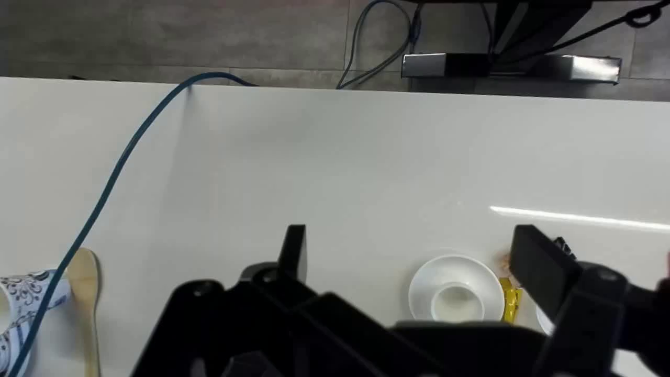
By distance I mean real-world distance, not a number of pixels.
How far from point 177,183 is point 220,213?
0.089m

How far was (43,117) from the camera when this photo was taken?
66.7 centimetres

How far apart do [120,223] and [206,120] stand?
0.239 meters

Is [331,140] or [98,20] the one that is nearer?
[331,140]

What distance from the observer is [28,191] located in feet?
2.252

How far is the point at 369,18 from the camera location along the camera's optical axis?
125.7 centimetres

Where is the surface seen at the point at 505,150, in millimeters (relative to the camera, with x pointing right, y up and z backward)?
(214, 52, -489)

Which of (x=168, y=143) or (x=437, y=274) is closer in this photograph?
(x=437, y=274)

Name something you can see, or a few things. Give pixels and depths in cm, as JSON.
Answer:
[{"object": "counter", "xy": [335, 157], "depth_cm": 54.4}, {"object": "saucer", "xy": [435, 275], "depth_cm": 50.9}, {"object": "small cup", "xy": [458, 303], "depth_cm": 51.4}]

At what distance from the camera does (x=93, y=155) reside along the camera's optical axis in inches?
25.43

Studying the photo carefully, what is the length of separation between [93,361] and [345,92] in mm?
626

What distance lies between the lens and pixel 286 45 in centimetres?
133.6

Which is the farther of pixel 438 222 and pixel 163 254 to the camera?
pixel 163 254

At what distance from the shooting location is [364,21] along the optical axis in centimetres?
126.1

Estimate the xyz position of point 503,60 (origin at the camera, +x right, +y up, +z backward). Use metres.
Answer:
(0.445, 0.349, -1.029)

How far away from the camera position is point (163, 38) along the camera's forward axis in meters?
1.460

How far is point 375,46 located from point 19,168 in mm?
992

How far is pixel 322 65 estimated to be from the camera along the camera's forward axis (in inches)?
51.32
